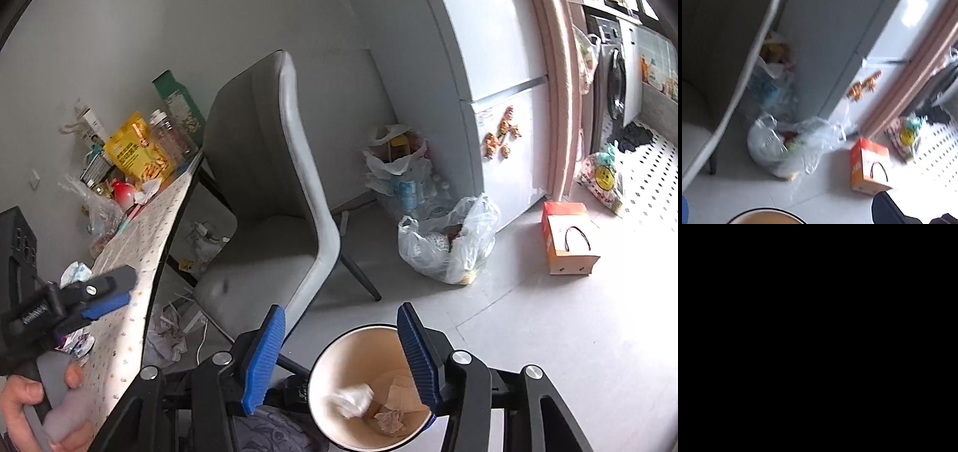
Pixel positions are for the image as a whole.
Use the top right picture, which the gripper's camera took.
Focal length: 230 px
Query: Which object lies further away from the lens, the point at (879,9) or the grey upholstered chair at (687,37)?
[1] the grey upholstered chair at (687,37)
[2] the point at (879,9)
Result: 2
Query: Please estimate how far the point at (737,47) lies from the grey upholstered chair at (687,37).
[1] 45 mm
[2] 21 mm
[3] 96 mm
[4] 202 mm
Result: 4
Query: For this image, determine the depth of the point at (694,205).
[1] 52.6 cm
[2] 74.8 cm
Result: 2
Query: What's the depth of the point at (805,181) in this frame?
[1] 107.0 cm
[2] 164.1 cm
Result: 1
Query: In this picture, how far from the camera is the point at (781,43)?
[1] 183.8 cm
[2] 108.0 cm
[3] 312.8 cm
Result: 2
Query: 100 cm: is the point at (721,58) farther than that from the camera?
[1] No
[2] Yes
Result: 1
